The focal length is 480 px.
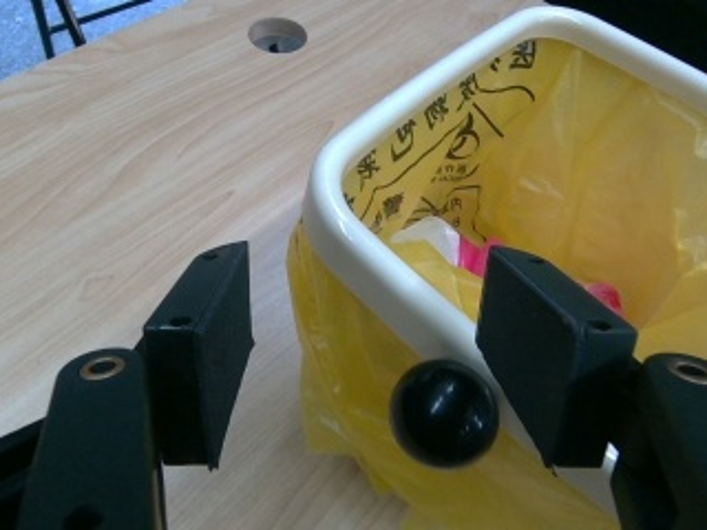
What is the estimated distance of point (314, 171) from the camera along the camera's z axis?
0.451 ft

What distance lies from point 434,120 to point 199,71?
0.258 m

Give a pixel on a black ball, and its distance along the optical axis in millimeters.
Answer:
(445, 411), 91 millimeters

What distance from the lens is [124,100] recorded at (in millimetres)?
339

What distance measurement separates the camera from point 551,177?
0.777 ft

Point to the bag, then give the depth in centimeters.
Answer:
(628,199), 22.4 centimeters

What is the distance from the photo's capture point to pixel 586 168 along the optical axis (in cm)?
22.9

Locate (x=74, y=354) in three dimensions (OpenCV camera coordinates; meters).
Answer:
(-0.147, 0.047, 0.241)

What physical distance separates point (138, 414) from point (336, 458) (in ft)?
0.639

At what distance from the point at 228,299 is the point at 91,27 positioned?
143.5cm

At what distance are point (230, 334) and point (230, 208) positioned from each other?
9.08 inches

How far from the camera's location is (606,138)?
0.718ft

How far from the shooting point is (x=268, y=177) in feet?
1.054

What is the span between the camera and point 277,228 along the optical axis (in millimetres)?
301

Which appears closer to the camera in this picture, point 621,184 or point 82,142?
point 621,184

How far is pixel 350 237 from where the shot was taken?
12.6cm

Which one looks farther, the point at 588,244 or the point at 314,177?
the point at 588,244

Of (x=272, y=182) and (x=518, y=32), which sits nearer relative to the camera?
(x=518, y=32)

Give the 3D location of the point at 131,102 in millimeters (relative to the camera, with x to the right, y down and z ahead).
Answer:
(-162, -119, 339)
